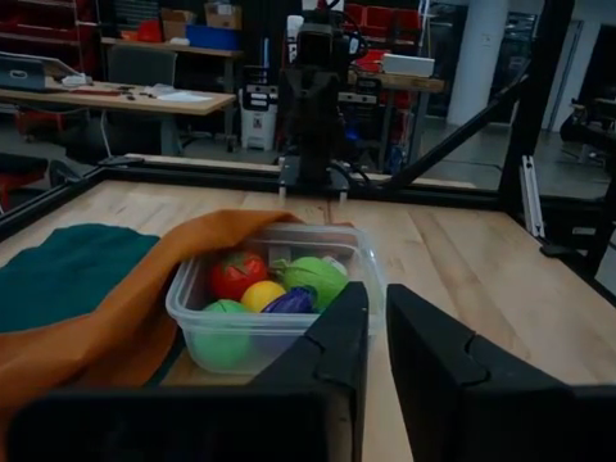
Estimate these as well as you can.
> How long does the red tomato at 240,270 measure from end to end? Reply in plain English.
It measures roughly 0.053 m.
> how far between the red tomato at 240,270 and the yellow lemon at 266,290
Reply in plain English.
About 0.038 m, straight-line.
